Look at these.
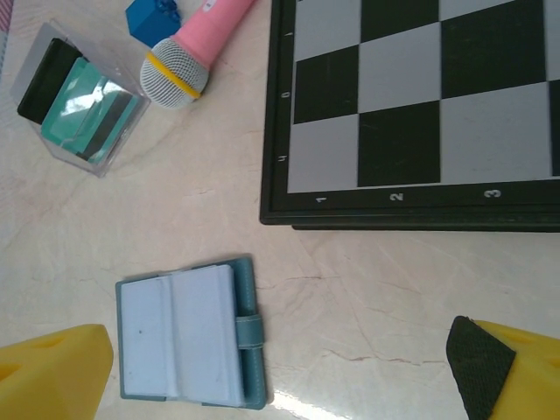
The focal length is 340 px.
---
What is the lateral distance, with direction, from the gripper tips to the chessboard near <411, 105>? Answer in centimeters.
6.4 centimetres to the right
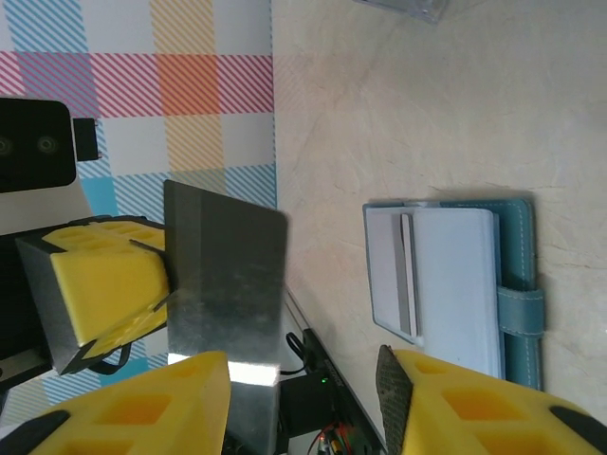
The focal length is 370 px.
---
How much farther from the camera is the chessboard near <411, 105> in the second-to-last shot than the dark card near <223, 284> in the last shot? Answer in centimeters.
4.9 centimetres
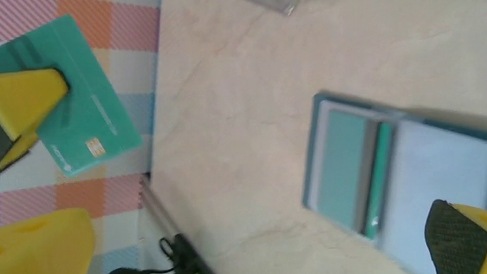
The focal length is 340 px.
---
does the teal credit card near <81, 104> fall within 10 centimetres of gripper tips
No
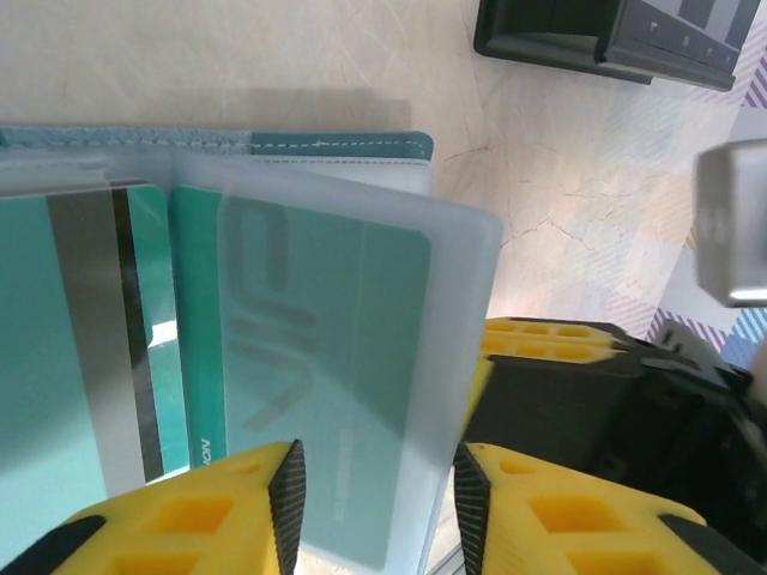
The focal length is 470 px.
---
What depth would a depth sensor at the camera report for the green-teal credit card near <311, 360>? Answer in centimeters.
9.6 centimetres
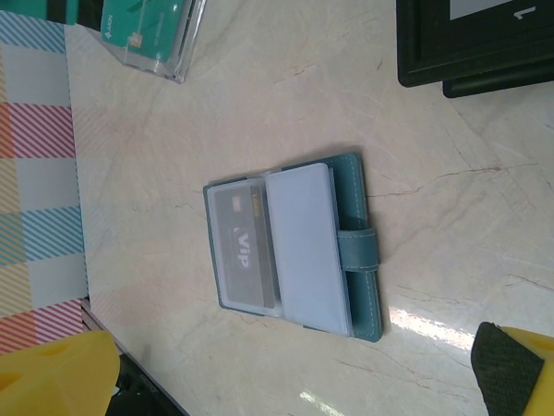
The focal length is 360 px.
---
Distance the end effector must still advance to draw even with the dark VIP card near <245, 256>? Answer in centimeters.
15.4 centimetres
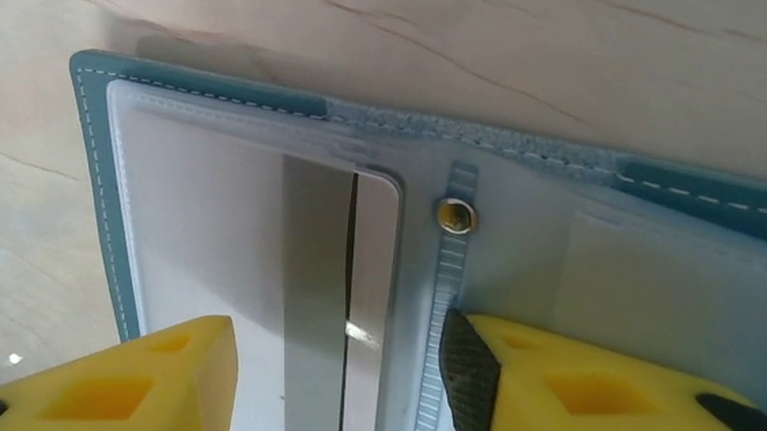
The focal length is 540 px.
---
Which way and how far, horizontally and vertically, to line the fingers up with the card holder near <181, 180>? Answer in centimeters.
3.2 centimetres to the left, 1.9 centimetres up
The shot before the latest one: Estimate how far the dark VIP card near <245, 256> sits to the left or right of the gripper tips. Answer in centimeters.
3.6 centimetres to the left
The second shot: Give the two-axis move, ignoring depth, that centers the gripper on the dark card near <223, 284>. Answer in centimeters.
2.5 centimetres to the left, 0.5 centimetres up
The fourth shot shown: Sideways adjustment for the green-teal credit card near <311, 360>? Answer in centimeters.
1.4 centimetres to the left
